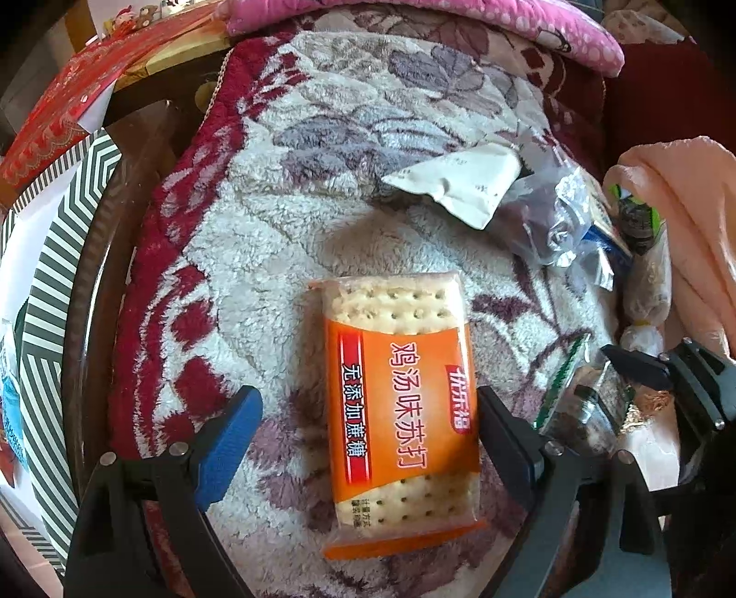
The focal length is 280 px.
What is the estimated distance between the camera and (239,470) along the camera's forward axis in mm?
105

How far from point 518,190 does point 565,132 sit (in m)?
0.277

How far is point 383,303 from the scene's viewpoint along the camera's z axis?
0.110 meters

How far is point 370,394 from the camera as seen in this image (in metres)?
0.098

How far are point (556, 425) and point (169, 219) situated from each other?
26.3 cm

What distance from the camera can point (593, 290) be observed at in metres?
0.152

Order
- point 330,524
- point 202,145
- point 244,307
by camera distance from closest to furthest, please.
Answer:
point 330,524 → point 244,307 → point 202,145

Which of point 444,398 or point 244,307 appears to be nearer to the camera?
point 444,398

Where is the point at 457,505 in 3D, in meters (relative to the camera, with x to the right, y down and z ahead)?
(0.036, 0.076, 0.087)

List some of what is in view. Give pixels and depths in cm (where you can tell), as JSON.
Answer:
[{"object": "orange cracker packet", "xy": [400, 409], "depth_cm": 9.7}, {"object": "floral blanket", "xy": [321, 193], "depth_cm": 14.4}, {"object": "pink cushion", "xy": [491, 9]}]

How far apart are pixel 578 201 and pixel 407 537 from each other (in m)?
0.184

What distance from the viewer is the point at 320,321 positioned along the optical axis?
0.419 feet

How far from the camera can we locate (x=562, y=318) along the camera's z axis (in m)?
0.141

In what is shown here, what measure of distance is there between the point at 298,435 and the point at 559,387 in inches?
5.43

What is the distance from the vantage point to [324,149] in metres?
0.152

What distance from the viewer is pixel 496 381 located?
0.126m

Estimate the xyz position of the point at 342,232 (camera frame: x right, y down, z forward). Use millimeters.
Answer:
(-13, -39, 141)

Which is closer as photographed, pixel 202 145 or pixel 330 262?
pixel 330 262
